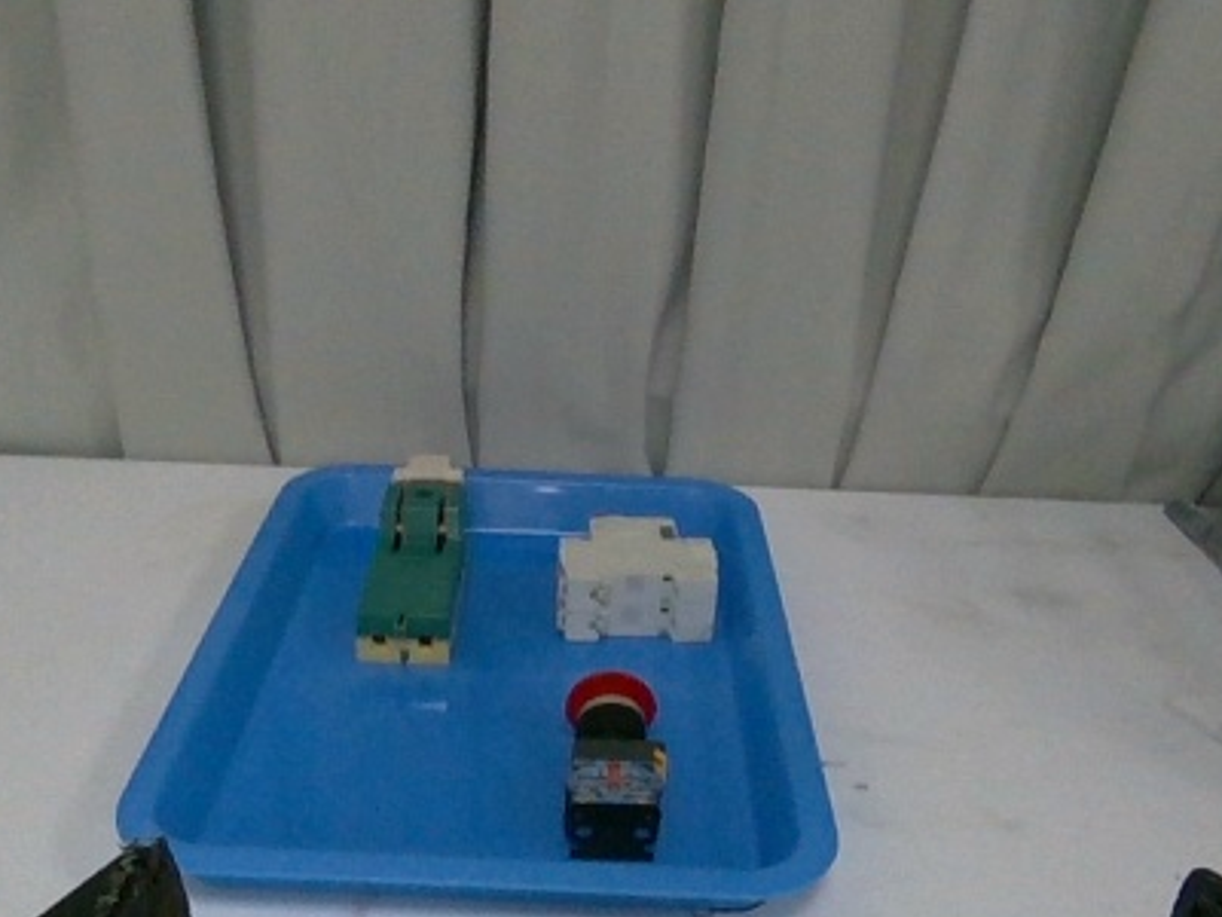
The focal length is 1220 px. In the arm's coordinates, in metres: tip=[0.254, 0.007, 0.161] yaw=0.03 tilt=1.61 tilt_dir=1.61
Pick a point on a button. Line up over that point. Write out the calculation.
Button: at (612, 762)
Spot straight below the gripper: below the picture
Offset right in the picture ≈ 0.023 m
Offset up in the picture ≈ 0.310 m
Picture right, in the arm's axes = (cos(yaw), sin(yaw)) = (cos(0.03), sin(0.03)) = (1.000, 0.030)
Picture up, in the arm's axes = (-sin(yaw), cos(yaw)) = (-0.030, 1.000)
Move = offset right · picture right + offset up · picture up = 0.023 · (1.000, 0.030) + 0.310 · (-0.030, 1.000) = (0.014, 0.311) m
Goal = tip + move = (0.254, 0.007) + (0.014, 0.311) = (0.268, 0.318) m
Distance to move = √(0.014² + 0.311²) = 0.311 m
Lined up before the move (within 0.02 m)? 0.311 ≥ 0.02, so no
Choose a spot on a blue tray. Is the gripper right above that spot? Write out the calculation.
Blue tray: at (307, 768)
Spot straight below the gripper: below the picture
Offset right in the picture ≈ -0.103 m
Offset up in the picture ≈ 0.342 m
Picture right, in the arm's axes = (cos(yaw), sin(yaw)) = (cos(0.03), sin(0.03)) = (1.000, 0.030)
Picture up, in the arm's axes = (-sin(yaw), cos(yaw)) = (-0.030, 1.000)
Move = offset right · picture right + offset up · picture up = -0.103 · (1.000, 0.030) + 0.342 · (-0.030, 1.000) = (-0.113, 0.339) m
Goal = tip + move = (0.254, 0.007) + (-0.113, 0.339) = (0.141, 0.346) m
Distance to move = √((-0.113)² + 0.339²) = 0.357 m
Lined up (within 0.02 m)? 0.357 ≥ 0.02, so no
